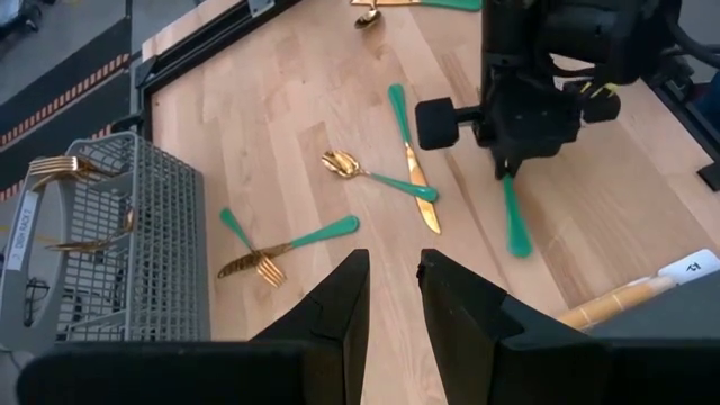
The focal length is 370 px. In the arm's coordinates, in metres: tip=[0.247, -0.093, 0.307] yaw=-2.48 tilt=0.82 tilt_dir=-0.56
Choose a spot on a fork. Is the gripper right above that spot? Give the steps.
Fork: pixel (268, 268)
Where the gripper would land: (476, 337)
Gap right in the picture ≈ -0.263 m
Gap up in the picture ≈ 0.096 m
Picture right, in the arm's axes = (cos(yaw), sin(yaw)) = (cos(-2.48), sin(-2.48)) = (-0.789, -0.614)
Picture up, in the arm's axes = (-sin(yaw), cos(yaw)) = (0.614, -0.789)
Move = gap right · picture right + gap up · picture up = -0.263 · (-0.789, -0.614) + 0.096 · (0.614, -0.789) = (0.266, 0.086) m
Goal = tip + move = (0.247, -0.093) + (0.266, 0.086) = (0.513, -0.007) m
Distance to move = √(0.266² + 0.086²) = 0.280 m
Lined up (within 0.02 m)? 0.280 ≥ 0.02, so no
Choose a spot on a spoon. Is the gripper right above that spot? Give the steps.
Spoon: pixel (377, 177)
Where the gripper would land: (476, 337)
Gap right in the picture ≈ -0.101 m
Gap up in the picture ≈ 0.202 m
Picture right, in the arm's axes = (cos(yaw), sin(yaw)) = (cos(-2.48), sin(-2.48)) = (-0.789, -0.614)
Picture up, in the arm's axes = (-sin(yaw), cos(yaw)) = (0.614, -0.789)
Move = gap right · picture right + gap up · picture up = -0.101 · (-0.789, -0.614) + 0.202 · (0.614, -0.789) = (0.204, -0.097) m
Goal = tip + move = (0.247, -0.093) + (0.204, -0.097) = (0.451, -0.190) m
Distance to move = √(0.204² + (-0.097)²) = 0.226 m
Lined up (within 0.02 m)? 0.226 ≥ 0.02, so no
